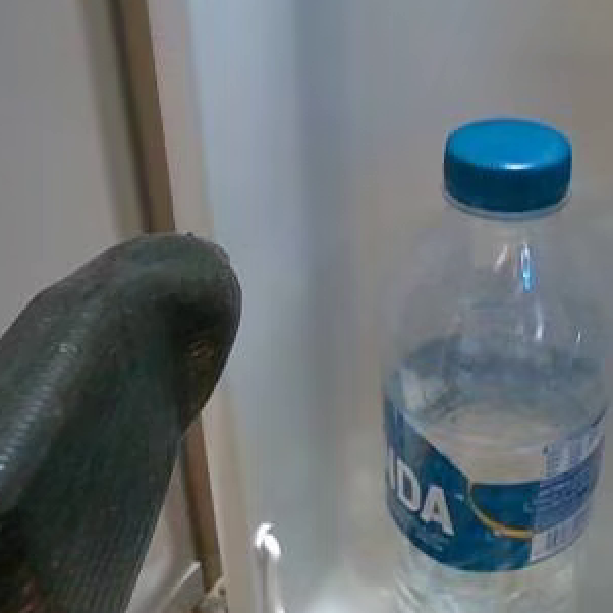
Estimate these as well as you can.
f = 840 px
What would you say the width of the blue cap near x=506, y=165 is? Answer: Just about 2.8 centimeters.
